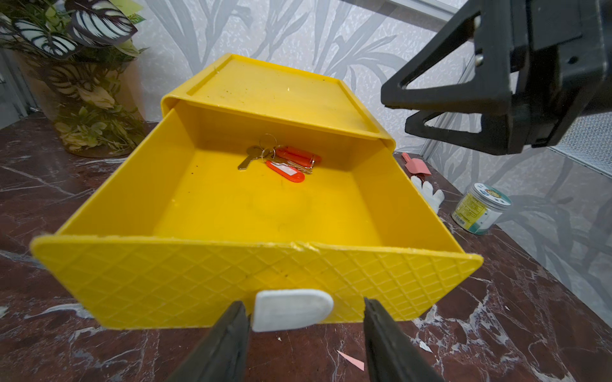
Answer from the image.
### Along its longest axis, how long is the jar?
0.111 m

### Between the jar at (480, 208) and the open yellow drawer at (232, 284), what's the distance?
0.572 m

### Range to the jar?
0.478 m

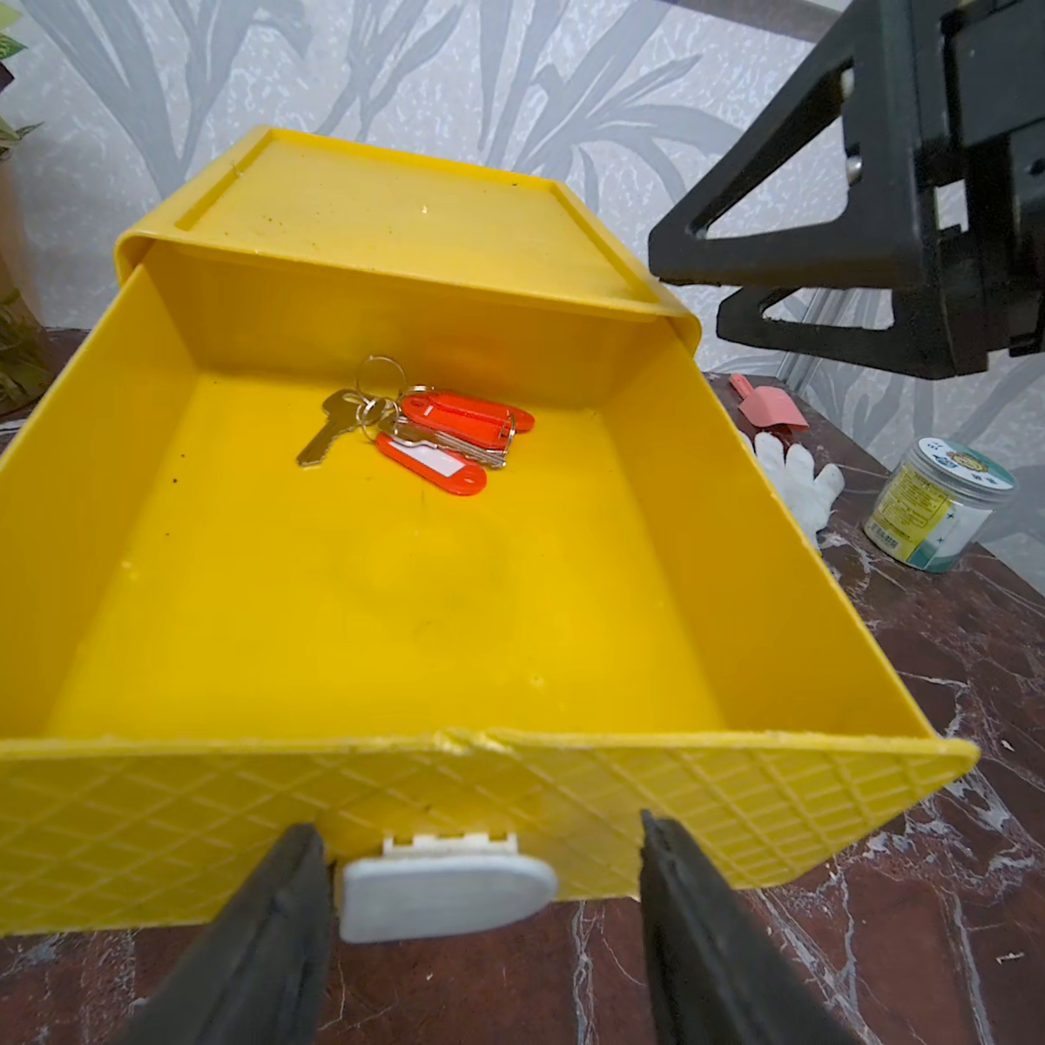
### Along its longest axis, how long is the grey handle?
0.037 m

### Between the yellow drawer at (284, 813) and the keys at (428, 428), what's the distance?
0.163 m

### Range to the yellow drawer?
0.093 m

